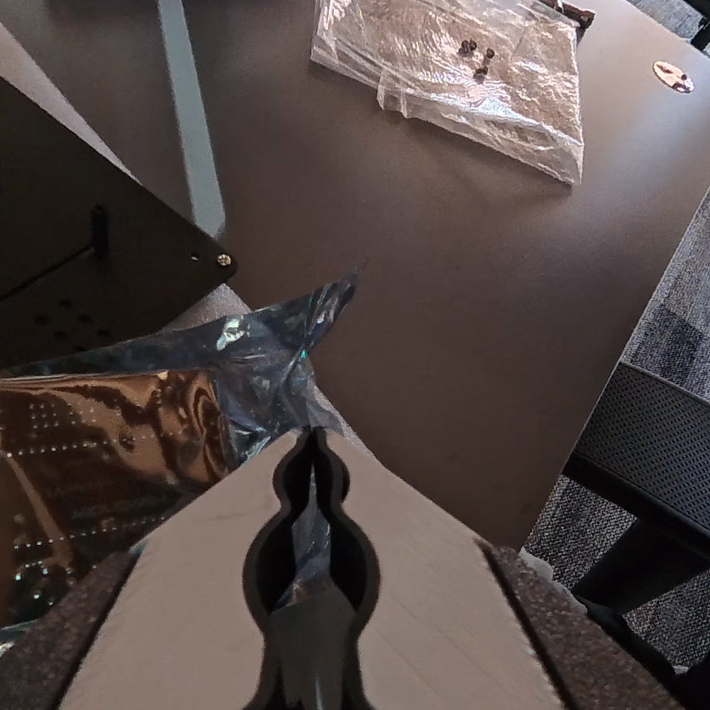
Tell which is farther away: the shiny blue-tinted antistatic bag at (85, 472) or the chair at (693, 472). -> chair
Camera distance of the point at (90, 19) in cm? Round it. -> 32
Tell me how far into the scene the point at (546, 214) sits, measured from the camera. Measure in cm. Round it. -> 36
